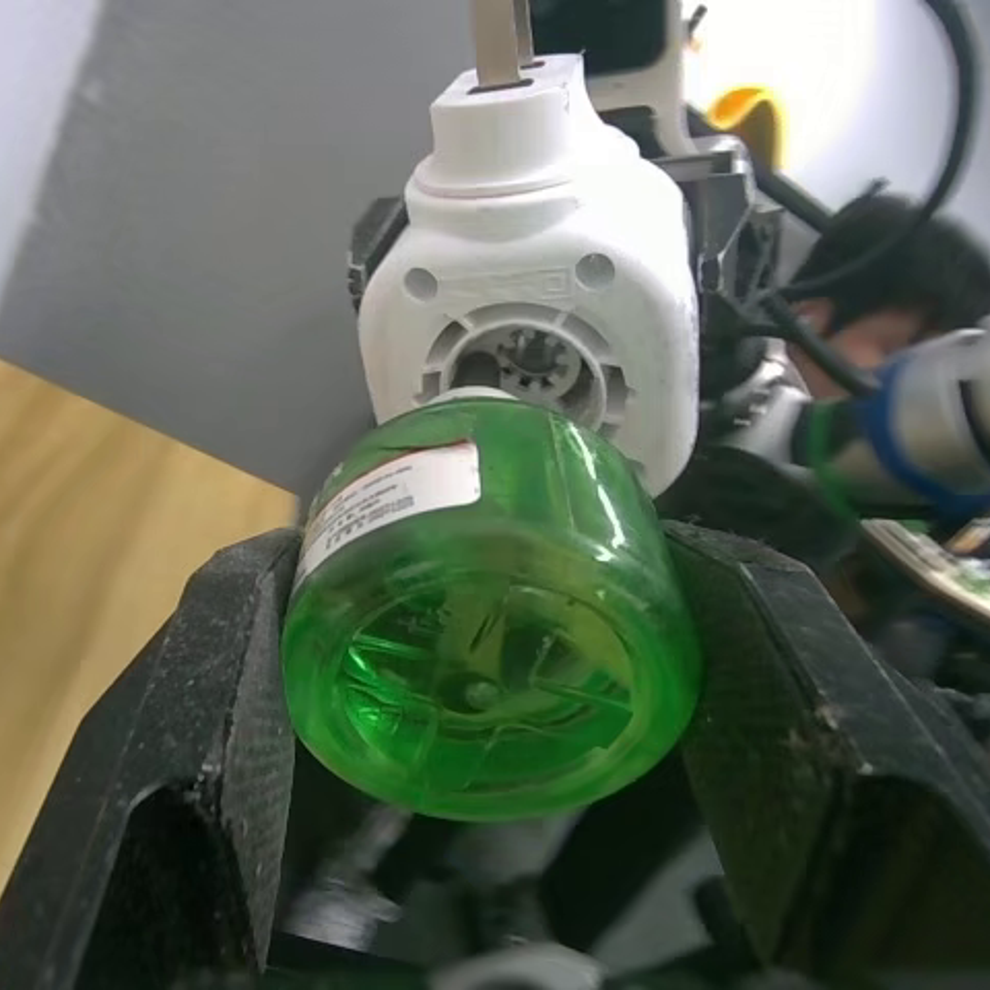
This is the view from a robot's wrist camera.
the bottle range from camera: 79mm
the heater depth value: 121mm
width (the bottle): 39mm
real distance the heater to the bottle: 58mm
